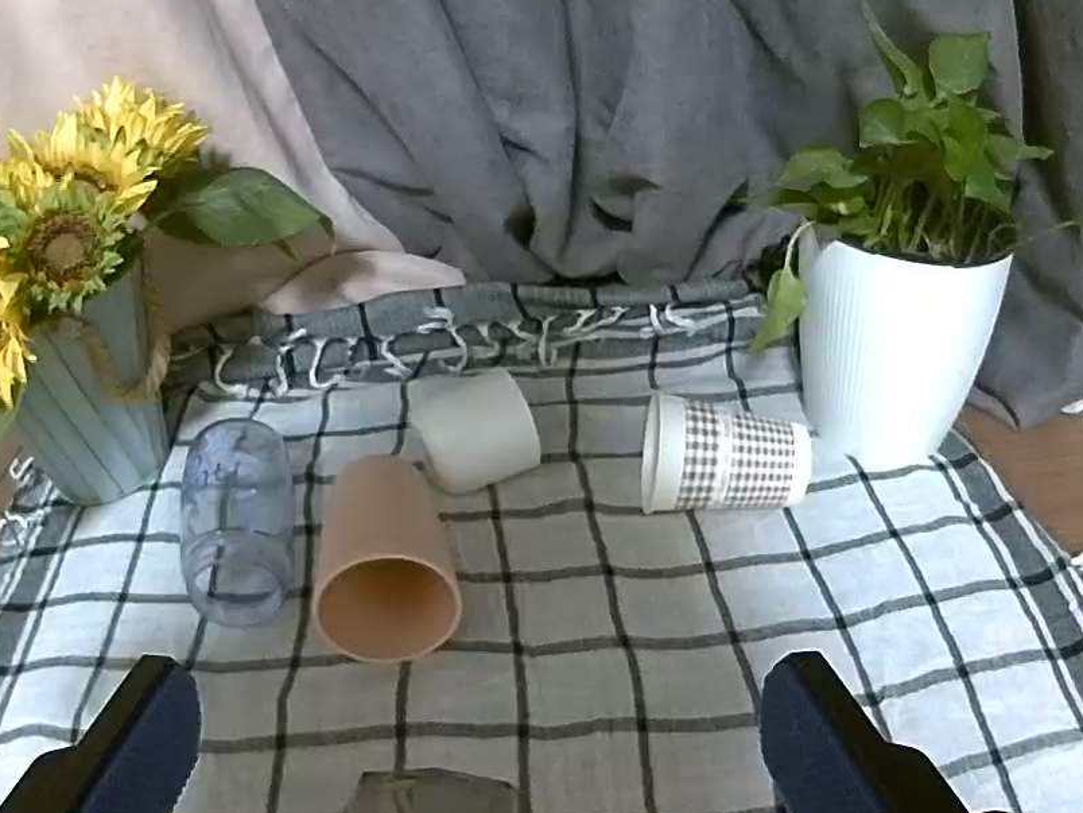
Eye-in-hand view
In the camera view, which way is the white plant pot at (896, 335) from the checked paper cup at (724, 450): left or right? Right.
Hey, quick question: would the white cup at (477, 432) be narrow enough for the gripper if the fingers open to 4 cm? No.
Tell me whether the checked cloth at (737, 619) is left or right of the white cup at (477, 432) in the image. Right.
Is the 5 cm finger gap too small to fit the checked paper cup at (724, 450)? Yes.
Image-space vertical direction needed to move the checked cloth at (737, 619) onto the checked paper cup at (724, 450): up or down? Up.
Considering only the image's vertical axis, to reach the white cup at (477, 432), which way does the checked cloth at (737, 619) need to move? Up.
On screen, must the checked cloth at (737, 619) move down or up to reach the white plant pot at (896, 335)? Up.
